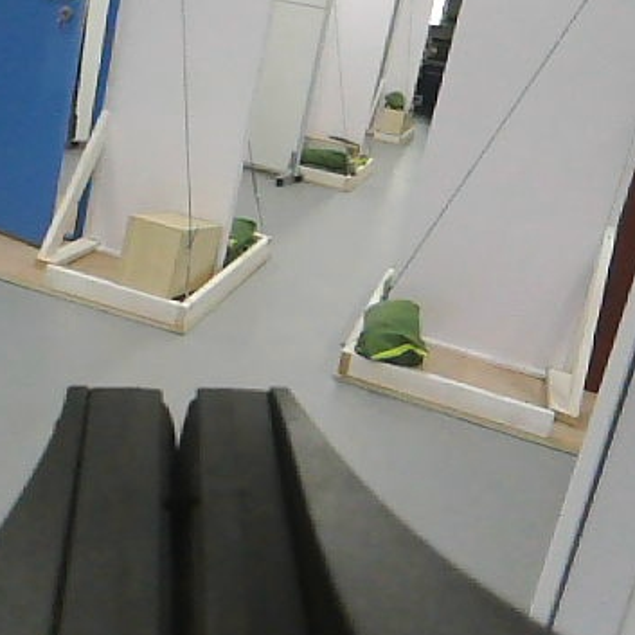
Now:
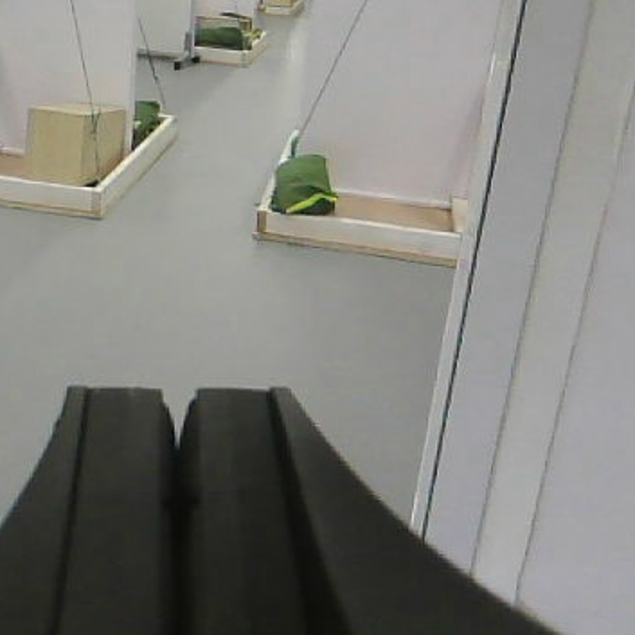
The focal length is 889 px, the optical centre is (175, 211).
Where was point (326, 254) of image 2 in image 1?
[408, 408]
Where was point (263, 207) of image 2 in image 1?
[348, 349]
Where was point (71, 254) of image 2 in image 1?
[149, 368]
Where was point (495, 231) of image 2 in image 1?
[602, 546]
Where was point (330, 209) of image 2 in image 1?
[417, 362]
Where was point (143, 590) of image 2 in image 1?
on the gripper
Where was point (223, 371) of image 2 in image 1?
hidden
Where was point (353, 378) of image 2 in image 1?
hidden
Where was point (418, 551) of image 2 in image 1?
on the gripper
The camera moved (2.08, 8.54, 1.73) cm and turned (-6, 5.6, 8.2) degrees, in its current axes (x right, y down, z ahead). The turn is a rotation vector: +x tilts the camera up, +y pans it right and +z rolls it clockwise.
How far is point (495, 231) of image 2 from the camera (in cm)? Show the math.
In image 1: (602, 546)
Lens distortion: small
With the camera's turn undone = (602, 546) rotated by (6, -5.6, -8.2) degrees = (523, 379)
Parallax in y = 379 - 231 = 148 px
Pixels from centre = 379 - 211 = 168 px
Depth = (focal length * move down - pixels from centre * move ahead) / parallax = (889 * 8.54 - 168 * 1.73) / 148 = (7592.06 - 290.64) / 148 = 7301.42 / 148 = 49.3 cm
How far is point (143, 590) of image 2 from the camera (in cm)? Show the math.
In image 1: it moves with the camera, so can't triangulate
Estimated depth: about 7.5 cm
